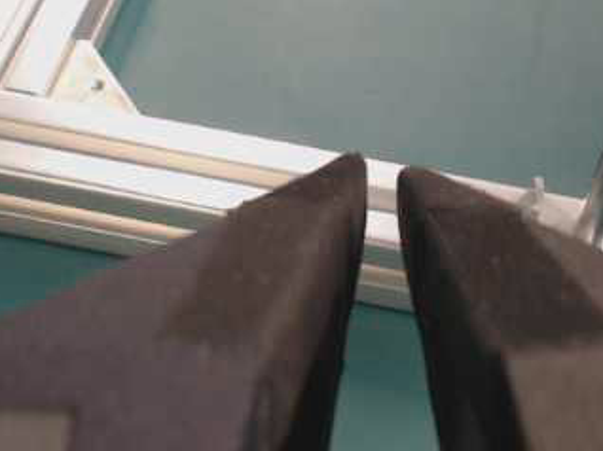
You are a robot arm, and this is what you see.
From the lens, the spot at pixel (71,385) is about 3.1 inches away.
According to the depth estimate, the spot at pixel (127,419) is 3.0 inches from the camera.
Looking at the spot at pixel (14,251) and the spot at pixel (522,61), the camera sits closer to the spot at pixel (14,251).
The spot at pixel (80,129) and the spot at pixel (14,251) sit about 1.6 inches from each other.
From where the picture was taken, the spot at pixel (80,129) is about 14.0 inches away.
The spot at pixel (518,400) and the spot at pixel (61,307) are 1.4 inches apart.
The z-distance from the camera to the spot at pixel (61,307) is 3.6 inches.
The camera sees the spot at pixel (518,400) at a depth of 3.0 inches.
